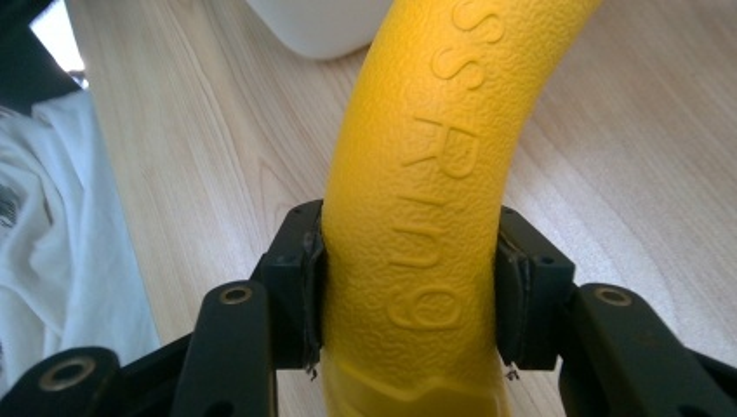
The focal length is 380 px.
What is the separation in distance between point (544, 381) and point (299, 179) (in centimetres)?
15.2

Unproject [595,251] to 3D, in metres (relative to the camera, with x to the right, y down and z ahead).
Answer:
(0.097, 0.018, 0.160)

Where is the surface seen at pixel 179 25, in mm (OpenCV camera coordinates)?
(-133, -130, 266)

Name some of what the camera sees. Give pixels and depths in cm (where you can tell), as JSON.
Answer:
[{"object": "ring", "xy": [418, 209]}, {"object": "white sleeve", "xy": [54, 228], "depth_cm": 31.3}]

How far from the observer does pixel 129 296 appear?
0.28 metres

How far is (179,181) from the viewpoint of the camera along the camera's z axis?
23.5 centimetres

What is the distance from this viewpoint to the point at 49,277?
0.30 meters

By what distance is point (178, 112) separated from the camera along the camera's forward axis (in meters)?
0.25

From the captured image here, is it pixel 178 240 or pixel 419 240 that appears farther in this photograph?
pixel 178 240

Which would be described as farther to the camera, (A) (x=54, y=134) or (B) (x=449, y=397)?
(A) (x=54, y=134)

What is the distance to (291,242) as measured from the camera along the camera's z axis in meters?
0.08

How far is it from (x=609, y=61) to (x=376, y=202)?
6.50 inches

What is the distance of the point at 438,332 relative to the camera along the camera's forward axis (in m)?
0.07

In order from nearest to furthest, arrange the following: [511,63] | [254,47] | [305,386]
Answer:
[511,63] → [305,386] → [254,47]

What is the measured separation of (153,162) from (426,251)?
232mm

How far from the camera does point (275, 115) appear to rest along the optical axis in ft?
0.74

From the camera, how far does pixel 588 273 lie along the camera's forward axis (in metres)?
0.16

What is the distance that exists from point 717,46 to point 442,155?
0.582 ft
